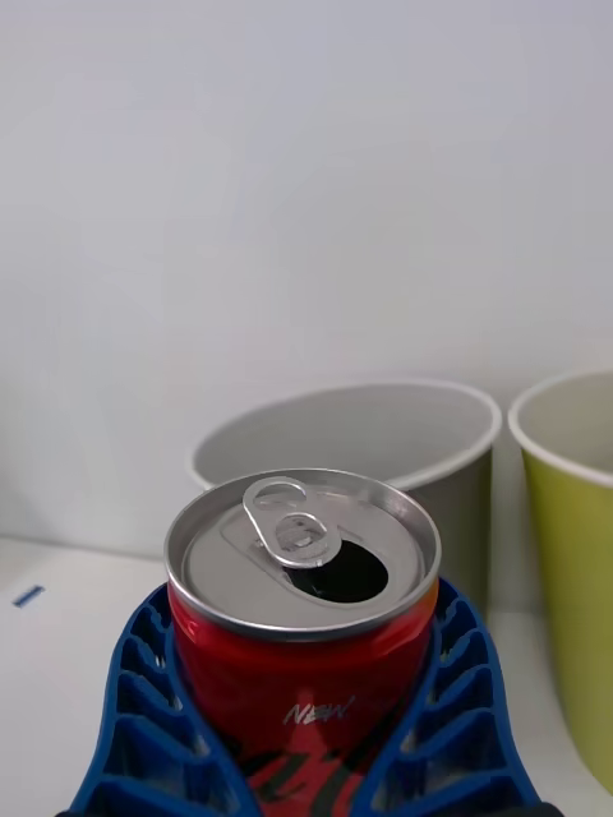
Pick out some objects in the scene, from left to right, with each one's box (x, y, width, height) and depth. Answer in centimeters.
gray paper cup: [189, 379, 313, 232], 38.4 cm
green paper cup: [508, 371, 105, 422], 32.8 cm

